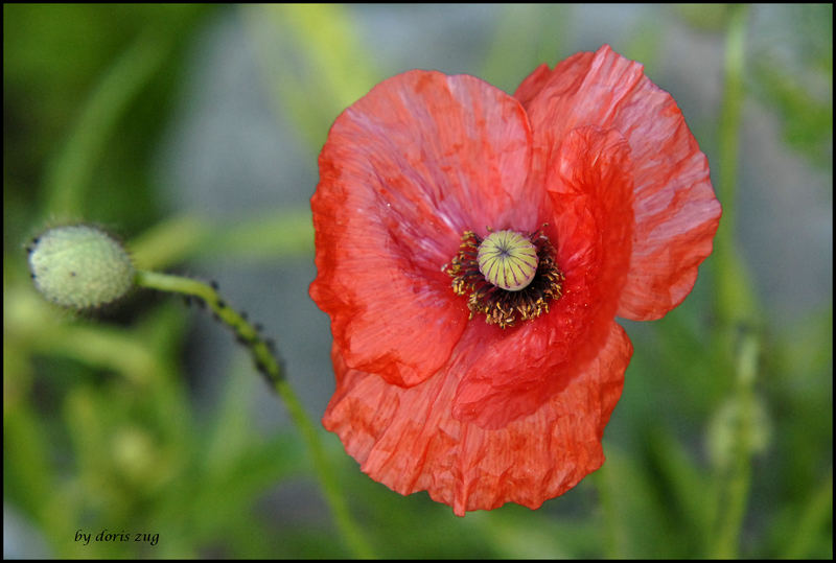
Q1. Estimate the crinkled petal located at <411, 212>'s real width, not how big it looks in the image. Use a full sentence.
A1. Side to side, the width of the crinkled petal located at <411, 212> is about 1.3 in.

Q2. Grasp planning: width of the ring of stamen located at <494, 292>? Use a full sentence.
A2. From the image, the width of the ring of stamen located at <494, 292> is estimated at 0.7 in.

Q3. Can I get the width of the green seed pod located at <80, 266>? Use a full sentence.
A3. The physical width of the green seed pod located at <80, 266> comes out to 0.5 in.

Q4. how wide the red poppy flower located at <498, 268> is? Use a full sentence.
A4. Side to side, the width of the red poppy flower located at <498, 268> is about 2.8 in.

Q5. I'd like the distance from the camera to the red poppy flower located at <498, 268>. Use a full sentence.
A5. From where the picture was taken, the red poppy flower located at <498, 268> is about 7.2 in away.

